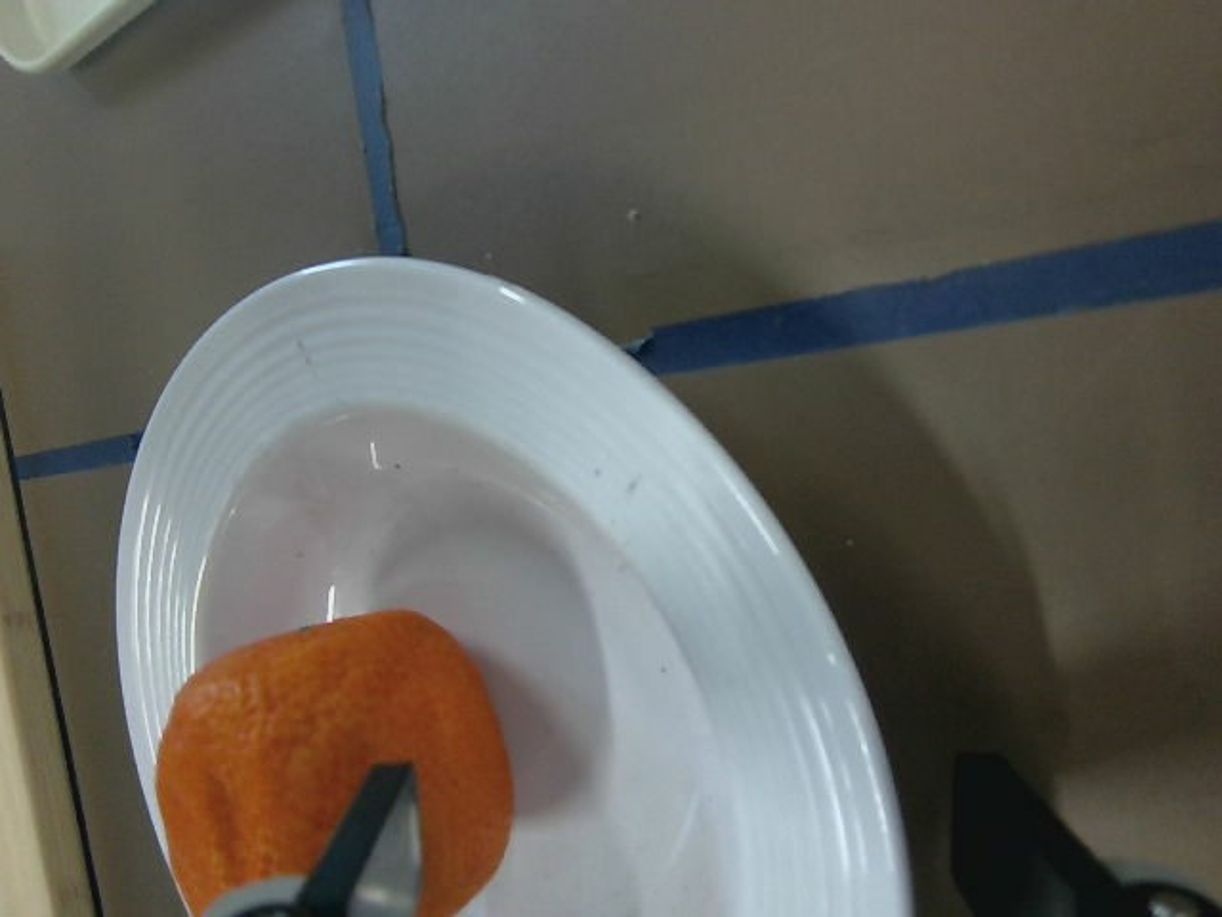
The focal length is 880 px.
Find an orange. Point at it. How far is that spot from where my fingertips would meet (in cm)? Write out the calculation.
Where the fingertips would meet: at (682, 784), depth ~ 16.0 cm
Orange: at (277, 726), depth ~ 16.6 cm
Forward = object depth - fingertip depth = 16.6 - 16.0 = 0.6 cm
Right of the fingertips ~ -7.6 cm
Down from the fingertips ~ -0.8 cm
Distance = sqrt(forward**2 + right**2 + down**2) = sqrt(0.6**2 + (-7.6)**2 + (-0.8)**2) = 7.7 cm
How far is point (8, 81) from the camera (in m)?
0.313
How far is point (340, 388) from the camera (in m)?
0.195
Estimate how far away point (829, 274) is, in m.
0.161
